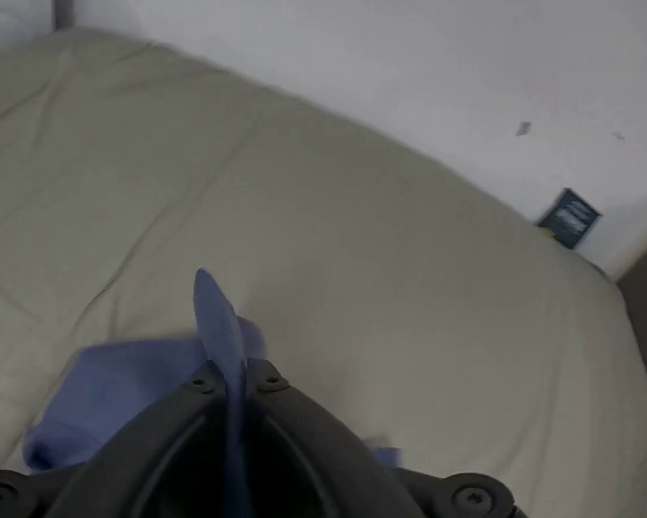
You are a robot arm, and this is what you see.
(1) Judging from the image, how far is pixel (x=468, y=422) from pixel (x=260, y=243)? Measure in centimeters.
Solution: 36 cm.
(2) In this picture, how far from the camera is pixel (x=468, y=422)? Measure in centimeters.
Solution: 38 cm.
(3) the depth at pixel (x=329, y=118)? Measure in centimeters.
Solution: 76 cm.
(4) Which sits further from the lens, pixel (x=163, y=135) or pixel (x=260, y=243)?
Solution: Pixel (x=163, y=135).
(5) Check whether the distance from the camera to pixel (x=105, y=168) is below 65 cm.
Solution: Yes.
(6) camera to pixel (x=366, y=326) distance pls
Measure in centimeters.
Solution: 42 cm.
(7) Pixel (x=272, y=338) — depth? Measure in centimeters.
Solution: 36 cm.
(8) dist pixel (x=272, y=338) to pixel (x=105, y=168)? Measure in centimeters.
Solution: 35 cm.
